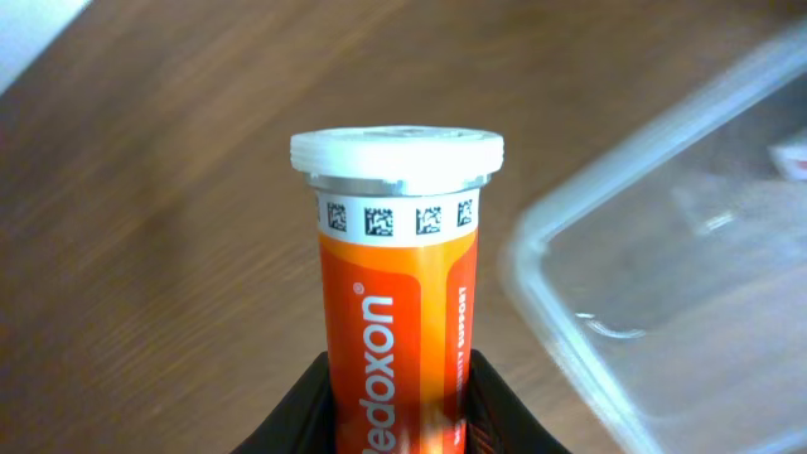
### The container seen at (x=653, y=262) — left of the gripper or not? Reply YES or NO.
NO

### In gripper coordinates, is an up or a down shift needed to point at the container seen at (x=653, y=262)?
down

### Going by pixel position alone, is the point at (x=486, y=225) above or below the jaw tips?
above

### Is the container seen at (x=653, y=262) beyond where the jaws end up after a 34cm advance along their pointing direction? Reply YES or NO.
NO

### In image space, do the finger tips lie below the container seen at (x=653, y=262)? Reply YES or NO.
YES

